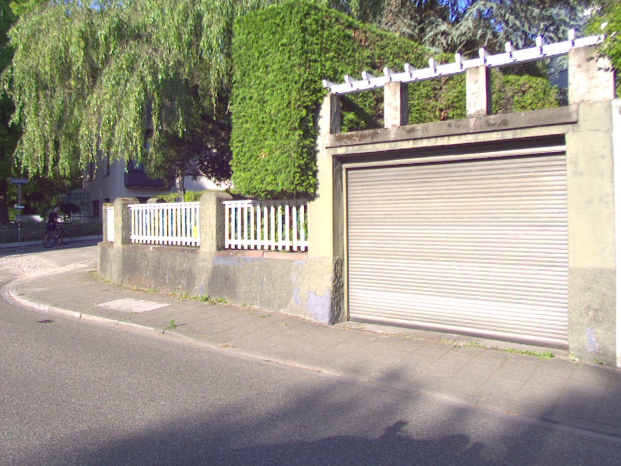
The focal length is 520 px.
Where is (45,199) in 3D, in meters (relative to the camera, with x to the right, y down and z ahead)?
(-20.79, -2.57, 38.84)

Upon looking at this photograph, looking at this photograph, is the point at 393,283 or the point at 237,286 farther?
the point at 237,286

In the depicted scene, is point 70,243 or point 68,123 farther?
point 70,243

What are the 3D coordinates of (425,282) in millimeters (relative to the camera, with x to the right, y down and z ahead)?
(1499, 635, 7266)

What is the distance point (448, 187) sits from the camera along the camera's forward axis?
706cm

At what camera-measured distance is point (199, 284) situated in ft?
29.5

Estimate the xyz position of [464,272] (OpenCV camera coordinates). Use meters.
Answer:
(1.94, 0.48, 7.04)

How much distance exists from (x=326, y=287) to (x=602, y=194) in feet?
11.5

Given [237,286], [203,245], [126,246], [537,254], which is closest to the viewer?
[537,254]

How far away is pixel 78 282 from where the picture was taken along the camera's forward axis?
1186 cm

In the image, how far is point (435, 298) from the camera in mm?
7197

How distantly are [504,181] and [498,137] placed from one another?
62cm

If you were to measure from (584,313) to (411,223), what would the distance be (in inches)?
88.7

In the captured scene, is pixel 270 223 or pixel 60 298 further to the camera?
pixel 60 298

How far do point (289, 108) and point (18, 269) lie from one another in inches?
484

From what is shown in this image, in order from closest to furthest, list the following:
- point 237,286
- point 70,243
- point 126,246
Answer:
point 237,286 → point 126,246 → point 70,243

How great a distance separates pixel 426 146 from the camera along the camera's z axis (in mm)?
6877

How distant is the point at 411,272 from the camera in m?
7.36

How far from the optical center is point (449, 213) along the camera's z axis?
7132 millimetres

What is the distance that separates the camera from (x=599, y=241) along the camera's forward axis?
588cm

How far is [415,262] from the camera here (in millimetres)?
7363

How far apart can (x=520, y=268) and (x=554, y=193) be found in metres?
0.93

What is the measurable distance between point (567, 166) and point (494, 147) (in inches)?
31.4
